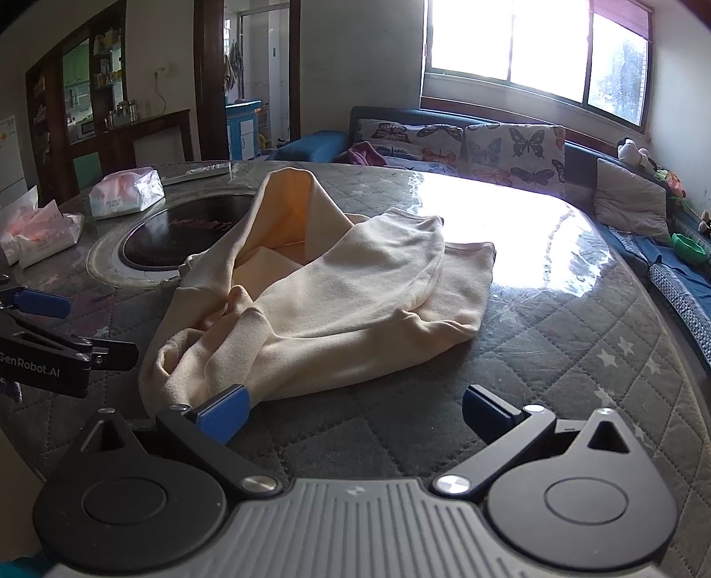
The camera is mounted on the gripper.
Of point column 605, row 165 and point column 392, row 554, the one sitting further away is point column 605, row 165.
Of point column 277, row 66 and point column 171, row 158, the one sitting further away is point column 277, row 66.
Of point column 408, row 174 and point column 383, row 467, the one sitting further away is point column 408, row 174.
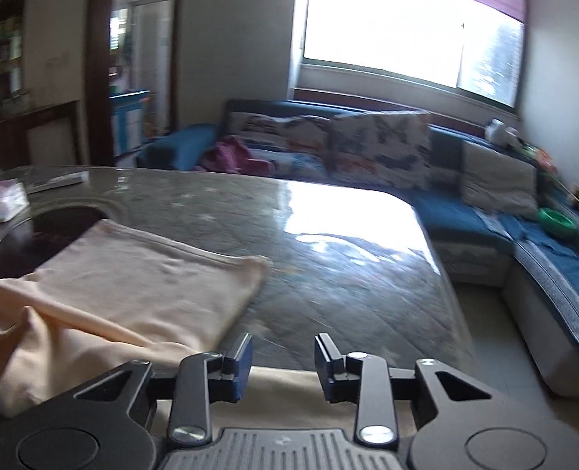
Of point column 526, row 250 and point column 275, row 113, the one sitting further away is point column 275, row 113.
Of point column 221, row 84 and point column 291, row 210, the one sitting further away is point column 221, row 84.
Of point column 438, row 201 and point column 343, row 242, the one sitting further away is point column 438, row 201.
